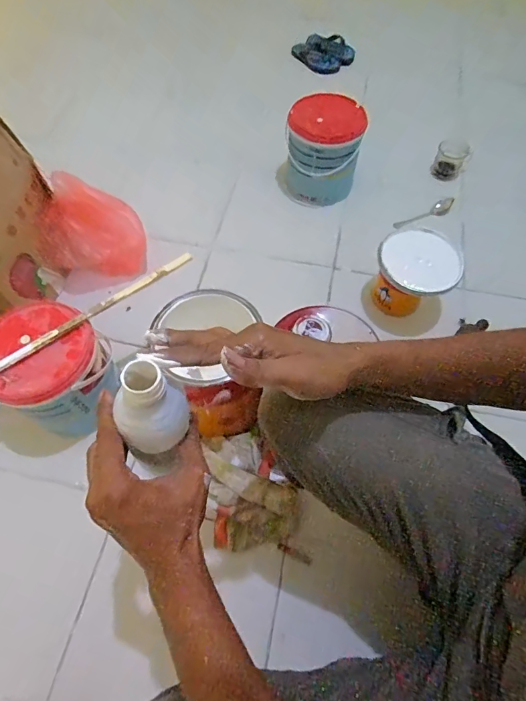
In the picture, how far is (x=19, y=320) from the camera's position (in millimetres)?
710

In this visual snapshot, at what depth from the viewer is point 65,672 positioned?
2.106 ft

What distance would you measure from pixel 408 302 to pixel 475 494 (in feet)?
1.85

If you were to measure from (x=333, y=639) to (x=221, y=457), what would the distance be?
33.8 centimetres

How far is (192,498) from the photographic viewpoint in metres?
0.34

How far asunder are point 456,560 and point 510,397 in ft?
0.59

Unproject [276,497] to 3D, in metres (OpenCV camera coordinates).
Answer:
(0.023, 0.262, 0.740)

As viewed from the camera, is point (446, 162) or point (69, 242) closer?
point (69, 242)

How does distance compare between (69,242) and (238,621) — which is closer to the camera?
(238,621)

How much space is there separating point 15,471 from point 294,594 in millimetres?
582

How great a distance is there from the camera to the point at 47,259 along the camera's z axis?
895 millimetres

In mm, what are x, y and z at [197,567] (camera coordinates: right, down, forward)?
(-53, 176, 337)

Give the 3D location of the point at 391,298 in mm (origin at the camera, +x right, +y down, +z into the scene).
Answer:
(289, -116, 934)

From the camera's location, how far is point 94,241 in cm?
94.0

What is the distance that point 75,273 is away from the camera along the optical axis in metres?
0.95

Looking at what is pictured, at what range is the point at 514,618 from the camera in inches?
15.60

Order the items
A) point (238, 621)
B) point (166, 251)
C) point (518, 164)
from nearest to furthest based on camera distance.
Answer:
point (238, 621), point (166, 251), point (518, 164)

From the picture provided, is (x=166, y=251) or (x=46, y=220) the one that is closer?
(x=46, y=220)

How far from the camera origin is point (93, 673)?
0.66 metres

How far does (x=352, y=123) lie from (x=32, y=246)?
80.1cm

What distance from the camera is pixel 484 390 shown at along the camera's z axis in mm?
431

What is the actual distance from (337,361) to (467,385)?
175mm

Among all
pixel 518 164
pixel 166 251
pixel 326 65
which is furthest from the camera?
pixel 326 65
